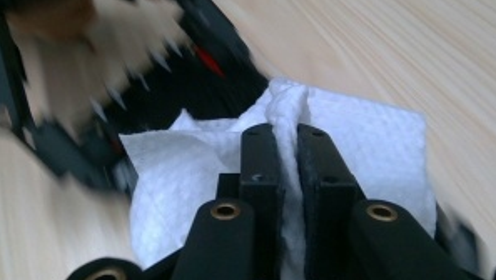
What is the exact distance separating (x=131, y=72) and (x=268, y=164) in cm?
14.5

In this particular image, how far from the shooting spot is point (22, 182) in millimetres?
165

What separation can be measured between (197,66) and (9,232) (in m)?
0.106

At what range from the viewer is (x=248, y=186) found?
0.073 metres

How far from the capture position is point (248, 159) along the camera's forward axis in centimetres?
8.1

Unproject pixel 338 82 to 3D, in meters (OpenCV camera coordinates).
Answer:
(0.045, -0.029, 0.183)

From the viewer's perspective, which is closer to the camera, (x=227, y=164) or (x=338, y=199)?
(x=338, y=199)

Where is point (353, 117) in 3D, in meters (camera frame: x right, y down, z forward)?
(0.030, -0.007, 0.105)

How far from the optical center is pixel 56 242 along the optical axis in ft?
0.485

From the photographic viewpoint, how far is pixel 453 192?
0.145 metres

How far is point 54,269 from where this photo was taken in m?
0.142

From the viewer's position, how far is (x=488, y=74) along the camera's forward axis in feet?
0.580

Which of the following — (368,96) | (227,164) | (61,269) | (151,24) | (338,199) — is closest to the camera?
(338,199)

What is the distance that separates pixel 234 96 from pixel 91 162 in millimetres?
60

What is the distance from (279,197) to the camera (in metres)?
0.076

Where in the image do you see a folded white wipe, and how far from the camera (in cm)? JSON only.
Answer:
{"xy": [368, 144], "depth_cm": 10.3}

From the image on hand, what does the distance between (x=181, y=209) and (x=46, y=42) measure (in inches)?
7.24

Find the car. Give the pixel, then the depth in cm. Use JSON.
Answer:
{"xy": [214, 72], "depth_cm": 15.0}

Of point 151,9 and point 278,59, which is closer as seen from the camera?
point 278,59
